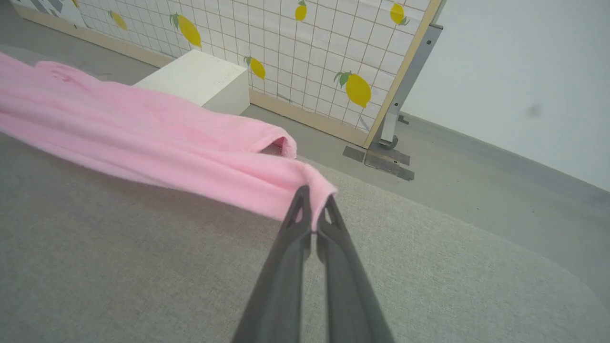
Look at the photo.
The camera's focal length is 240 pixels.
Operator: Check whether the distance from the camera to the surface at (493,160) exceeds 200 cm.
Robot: No.
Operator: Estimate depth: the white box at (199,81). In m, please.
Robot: 0.708 m.
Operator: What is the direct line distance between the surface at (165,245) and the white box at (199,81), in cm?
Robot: 64.6 cm.
